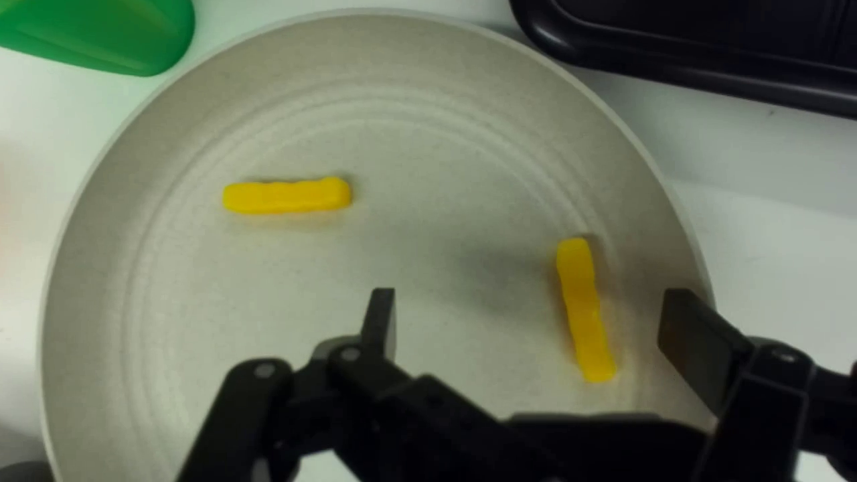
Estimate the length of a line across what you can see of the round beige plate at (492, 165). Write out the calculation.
Physical span ≈ 23.5 cm
Edges: (54, 269), (670, 203)
Span in pixels = √((670 − 54)² + (269 − 203)²) = 620 px
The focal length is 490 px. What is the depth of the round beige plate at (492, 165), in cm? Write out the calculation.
Depth = focal length × physical span / span in pixels = 490 × 23.5 / 620 = 18.6 cm
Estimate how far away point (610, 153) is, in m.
0.179
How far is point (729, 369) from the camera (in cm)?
12.3
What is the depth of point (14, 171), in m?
0.248
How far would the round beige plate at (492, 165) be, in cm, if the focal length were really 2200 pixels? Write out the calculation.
Depth = focal length × physical span / span in pixels = 2200 × 23.5 / 620 = 83.4 cm
